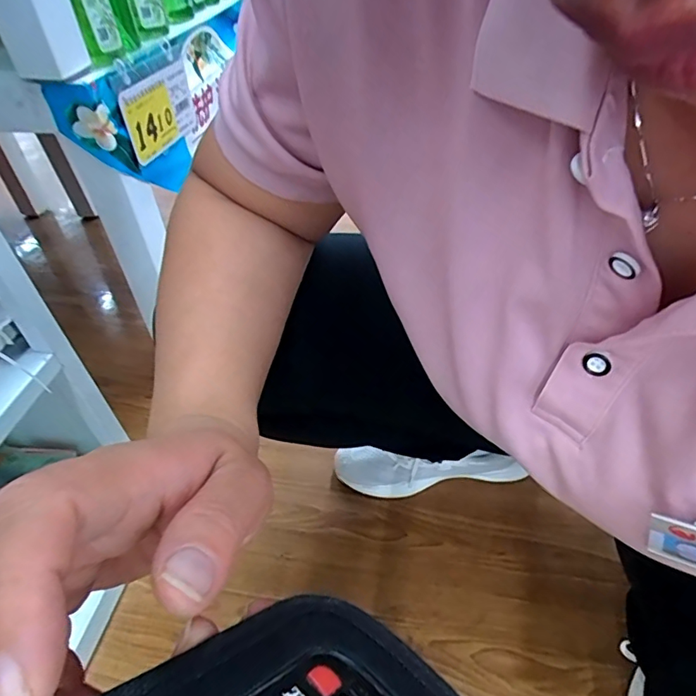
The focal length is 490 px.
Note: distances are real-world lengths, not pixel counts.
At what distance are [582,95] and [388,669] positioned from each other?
0.593 feet

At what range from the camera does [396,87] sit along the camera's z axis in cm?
20.1

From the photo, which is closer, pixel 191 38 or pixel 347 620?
pixel 347 620

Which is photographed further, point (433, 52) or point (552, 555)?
point (552, 555)

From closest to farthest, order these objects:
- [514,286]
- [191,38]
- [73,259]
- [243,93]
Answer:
[514,286], [243,93], [191,38], [73,259]

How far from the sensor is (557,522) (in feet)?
1.97

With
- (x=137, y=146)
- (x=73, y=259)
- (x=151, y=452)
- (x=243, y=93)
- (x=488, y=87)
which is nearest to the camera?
(x=151, y=452)

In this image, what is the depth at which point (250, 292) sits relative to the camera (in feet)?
0.93

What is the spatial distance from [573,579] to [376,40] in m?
0.58

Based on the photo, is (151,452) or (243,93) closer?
(151,452)

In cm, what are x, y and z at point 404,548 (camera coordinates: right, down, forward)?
(6.8, 24.2, 59.1)

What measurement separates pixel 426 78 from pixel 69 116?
0.44 meters

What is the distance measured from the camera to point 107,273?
3.526 ft

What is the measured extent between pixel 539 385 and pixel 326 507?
45.2 cm

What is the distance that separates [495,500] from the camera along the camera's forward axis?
0.63 meters

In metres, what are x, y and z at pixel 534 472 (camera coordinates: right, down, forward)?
(0.097, 0.065, 0.255)

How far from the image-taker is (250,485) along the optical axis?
16.4 cm

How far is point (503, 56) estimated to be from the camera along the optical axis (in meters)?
0.17

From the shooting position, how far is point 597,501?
0.23 m

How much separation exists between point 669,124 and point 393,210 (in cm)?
11.0

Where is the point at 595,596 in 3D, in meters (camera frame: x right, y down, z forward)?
(0.273, 0.274, 0.541)

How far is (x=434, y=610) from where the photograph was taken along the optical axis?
537mm

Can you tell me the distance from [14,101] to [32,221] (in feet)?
2.69
